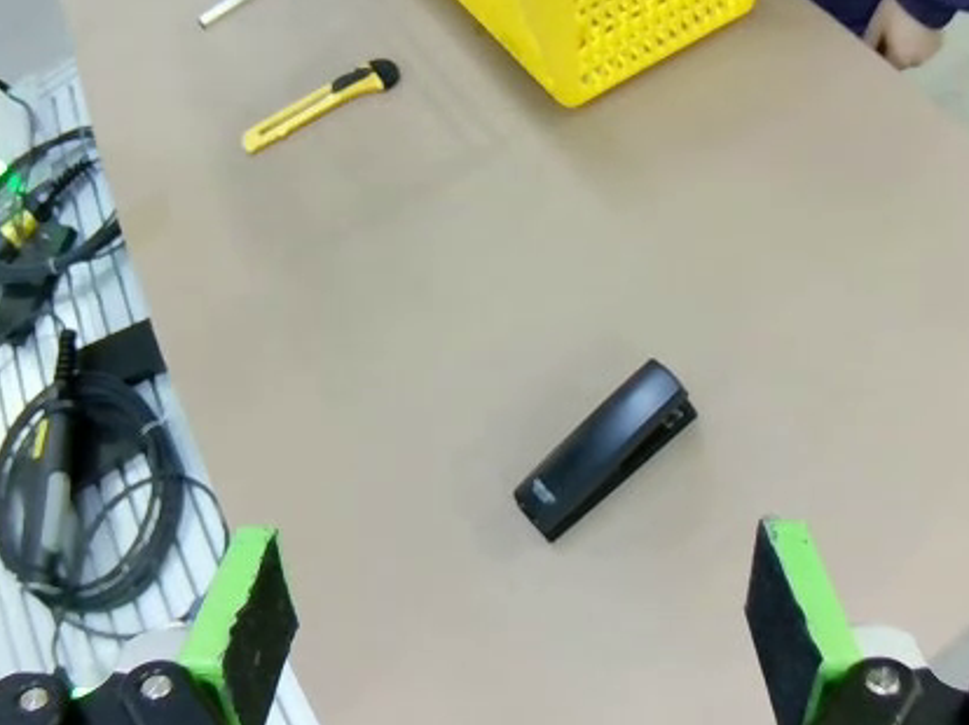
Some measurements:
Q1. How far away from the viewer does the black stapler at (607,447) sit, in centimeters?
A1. Roughly 46 centimeters

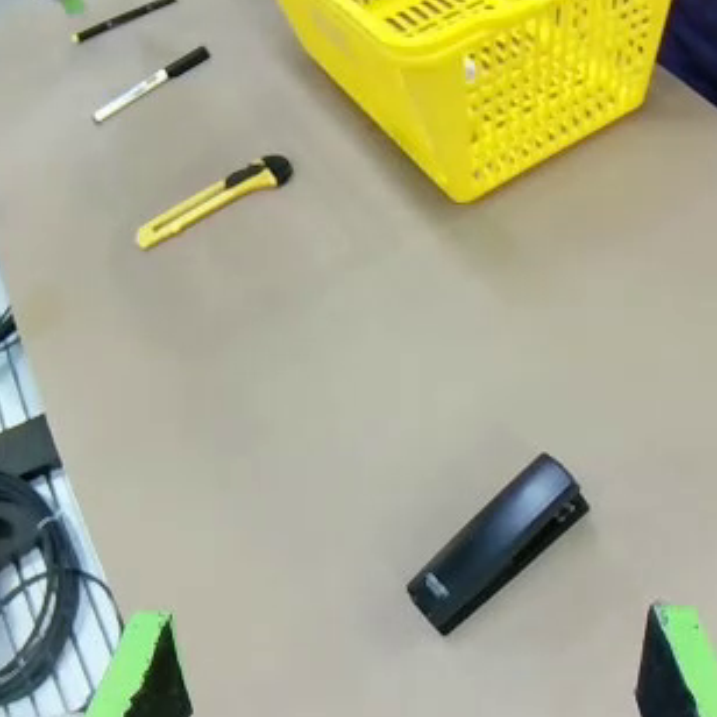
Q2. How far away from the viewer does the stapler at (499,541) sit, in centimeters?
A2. Roughly 46 centimeters

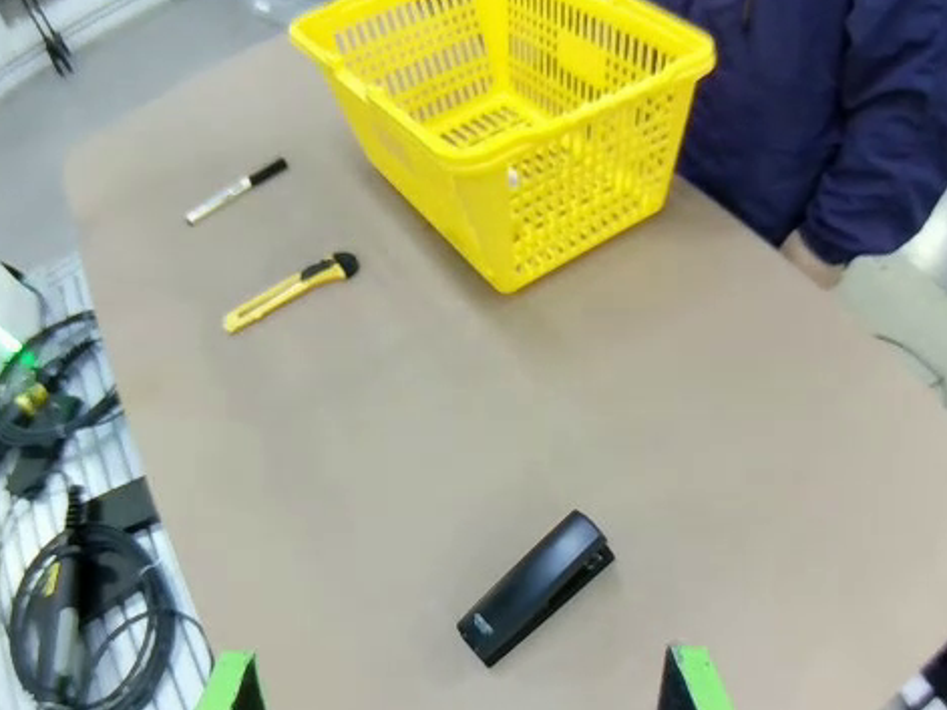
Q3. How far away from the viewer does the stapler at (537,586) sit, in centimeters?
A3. Roughly 46 centimeters

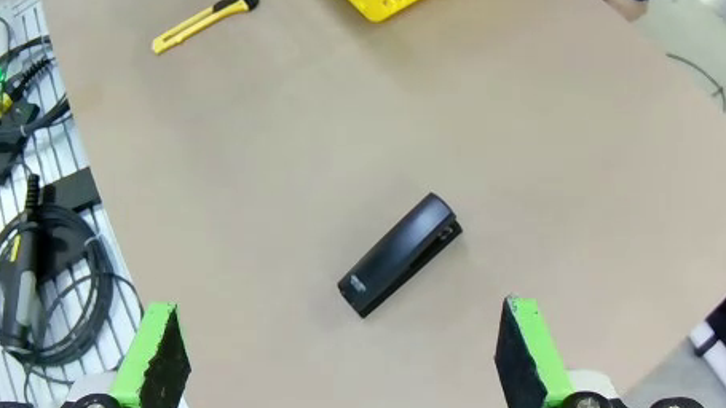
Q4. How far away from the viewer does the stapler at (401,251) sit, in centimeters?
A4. Roughly 46 centimeters

